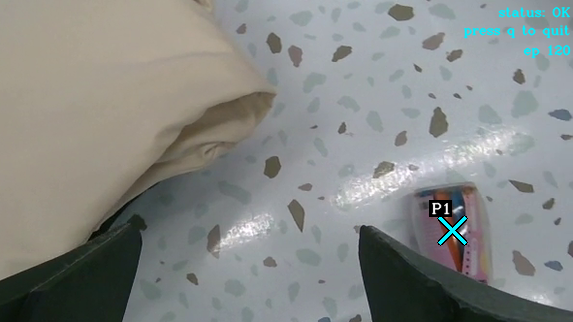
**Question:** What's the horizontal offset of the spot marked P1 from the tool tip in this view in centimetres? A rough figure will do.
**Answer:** right by 13 centimeters

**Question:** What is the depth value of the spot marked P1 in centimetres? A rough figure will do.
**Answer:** approximately 25 centimeters

